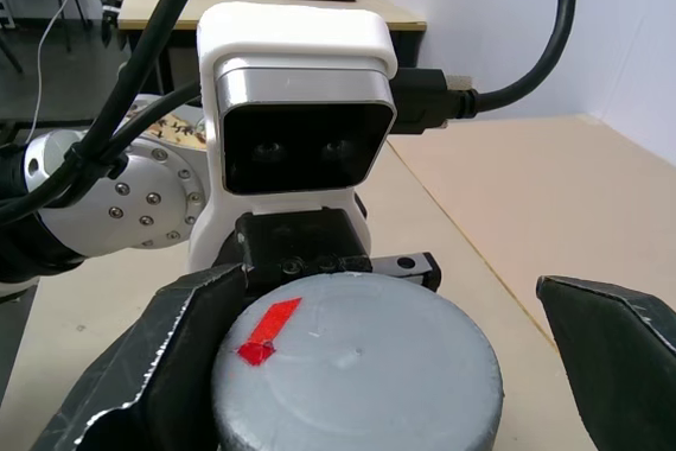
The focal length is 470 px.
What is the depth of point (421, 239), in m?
0.491
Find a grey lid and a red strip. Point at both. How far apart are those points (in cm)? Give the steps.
Grey lid: pixel (380, 385), depth ≈ 7.4 cm
Red strip: pixel (255, 350), depth ≈ 7.9 cm
Gap across the image ≈ 2.1 cm
Depth gap = 7.9 - 7.4 = 0.5 cm
Straight-line distance = √(gap across the image² + depth gap²) = √(2.1² + 0.5²) = 2.2 cm
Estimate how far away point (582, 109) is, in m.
0.828
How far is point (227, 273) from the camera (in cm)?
8.4
